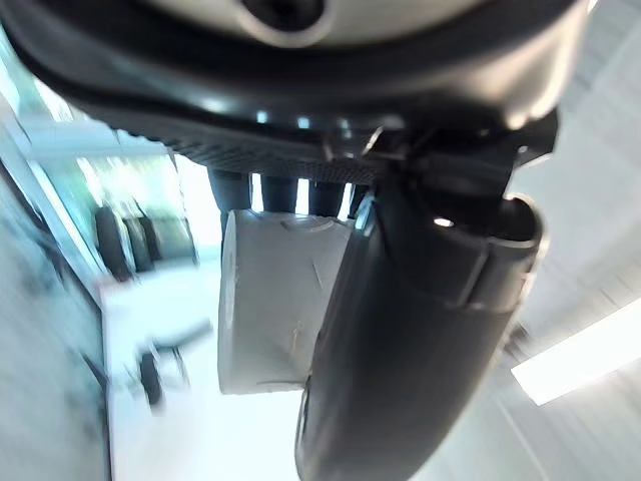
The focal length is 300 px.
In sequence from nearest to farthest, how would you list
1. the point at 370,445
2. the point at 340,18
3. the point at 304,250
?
1. the point at 340,18
2. the point at 370,445
3. the point at 304,250

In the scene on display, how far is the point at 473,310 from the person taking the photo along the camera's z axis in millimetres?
53

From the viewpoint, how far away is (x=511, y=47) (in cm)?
4.0

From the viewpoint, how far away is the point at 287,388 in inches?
3.64

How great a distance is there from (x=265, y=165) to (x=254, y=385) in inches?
2.56

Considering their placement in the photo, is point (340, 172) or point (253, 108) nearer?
point (253, 108)

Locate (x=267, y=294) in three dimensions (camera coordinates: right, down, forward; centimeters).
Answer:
(-2.0, 1.3, 9.4)

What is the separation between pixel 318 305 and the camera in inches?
3.74

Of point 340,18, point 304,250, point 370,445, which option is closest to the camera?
point 340,18

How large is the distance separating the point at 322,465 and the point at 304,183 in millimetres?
80

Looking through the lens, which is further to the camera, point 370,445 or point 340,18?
point 370,445

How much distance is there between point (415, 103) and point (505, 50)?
0.013m

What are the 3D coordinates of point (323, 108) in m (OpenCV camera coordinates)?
(-0.002, -0.021, 0.045)

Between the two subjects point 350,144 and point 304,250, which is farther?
point 304,250

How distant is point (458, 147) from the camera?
0.052 meters

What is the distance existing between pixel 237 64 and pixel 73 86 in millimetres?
27

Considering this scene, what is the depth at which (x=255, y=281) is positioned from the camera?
94mm

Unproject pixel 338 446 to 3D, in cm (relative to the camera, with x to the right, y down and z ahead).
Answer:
(0.1, 4.6, 7.1)

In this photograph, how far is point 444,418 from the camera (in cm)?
6.6

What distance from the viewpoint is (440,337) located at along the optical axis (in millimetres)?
56

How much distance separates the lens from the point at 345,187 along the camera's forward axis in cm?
10.3
